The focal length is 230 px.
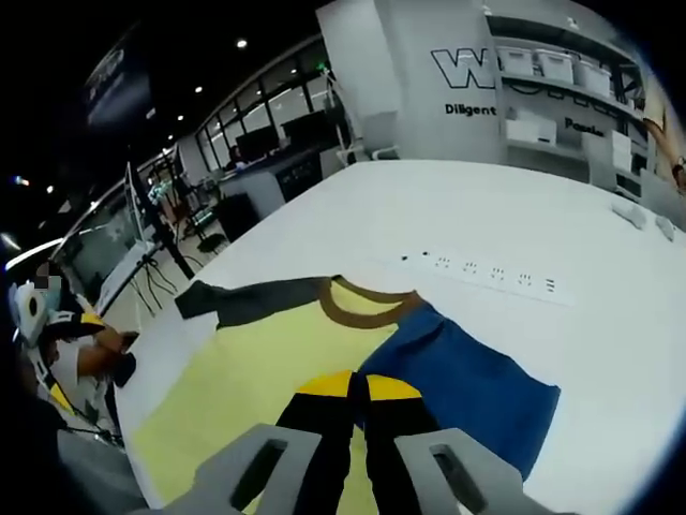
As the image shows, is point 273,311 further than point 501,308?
Yes

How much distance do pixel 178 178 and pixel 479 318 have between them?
310.8 centimetres

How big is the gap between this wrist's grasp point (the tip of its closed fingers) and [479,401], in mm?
114

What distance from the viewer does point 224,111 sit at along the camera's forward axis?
3.55 meters

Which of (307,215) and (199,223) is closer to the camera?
(307,215)

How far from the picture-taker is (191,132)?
412.9cm

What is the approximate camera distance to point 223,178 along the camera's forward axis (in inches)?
88.95

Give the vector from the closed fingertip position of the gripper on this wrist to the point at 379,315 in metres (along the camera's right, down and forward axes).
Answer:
(0.017, 0.000, 0.135)

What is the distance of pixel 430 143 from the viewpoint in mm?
2064

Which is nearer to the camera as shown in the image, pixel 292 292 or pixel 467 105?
pixel 292 292

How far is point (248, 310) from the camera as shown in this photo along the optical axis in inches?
12.53

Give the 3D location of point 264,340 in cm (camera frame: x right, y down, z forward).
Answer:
(-12.1, 9.4, 27.2)

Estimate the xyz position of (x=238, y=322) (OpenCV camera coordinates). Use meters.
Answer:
(-0.176, 0.080, 0.301)

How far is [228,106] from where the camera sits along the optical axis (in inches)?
135.13

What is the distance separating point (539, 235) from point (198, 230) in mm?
4131

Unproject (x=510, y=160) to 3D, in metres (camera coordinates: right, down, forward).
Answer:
(1.441, -1.013, 1.566)

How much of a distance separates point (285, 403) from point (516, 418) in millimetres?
224

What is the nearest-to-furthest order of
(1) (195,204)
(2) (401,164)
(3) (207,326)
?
(3) (207,326)
(2) (401,164)
(1) (195,204)

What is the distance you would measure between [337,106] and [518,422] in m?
2.58

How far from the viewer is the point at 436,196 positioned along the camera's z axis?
493mm

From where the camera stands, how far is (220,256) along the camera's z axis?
0.52m

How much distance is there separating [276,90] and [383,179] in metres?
3.88

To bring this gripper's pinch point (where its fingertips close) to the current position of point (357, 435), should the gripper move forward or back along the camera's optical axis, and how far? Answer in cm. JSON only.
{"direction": "forward", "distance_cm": 3.4}

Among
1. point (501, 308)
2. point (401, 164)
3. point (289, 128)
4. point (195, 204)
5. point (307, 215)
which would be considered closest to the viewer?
point (501, 308)

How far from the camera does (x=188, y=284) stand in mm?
451

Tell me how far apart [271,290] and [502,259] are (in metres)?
0.36

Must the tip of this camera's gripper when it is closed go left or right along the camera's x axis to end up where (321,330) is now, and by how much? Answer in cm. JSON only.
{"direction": "left", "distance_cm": 5.4}
